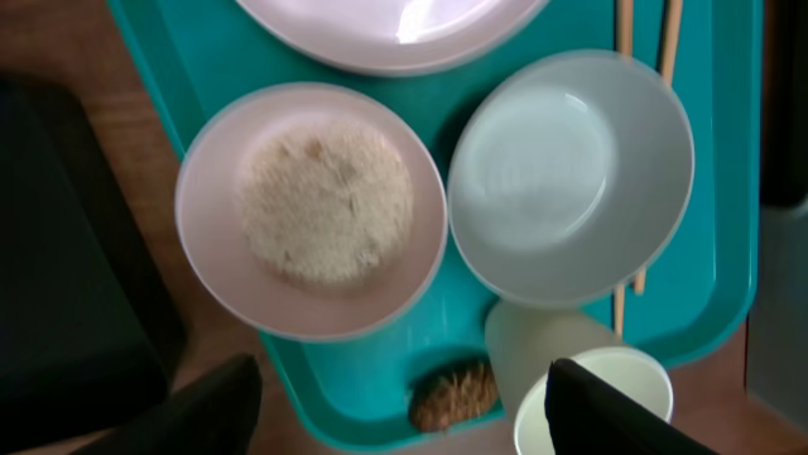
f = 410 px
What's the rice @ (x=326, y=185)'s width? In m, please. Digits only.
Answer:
0.092
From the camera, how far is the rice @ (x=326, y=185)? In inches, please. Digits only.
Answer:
8.4
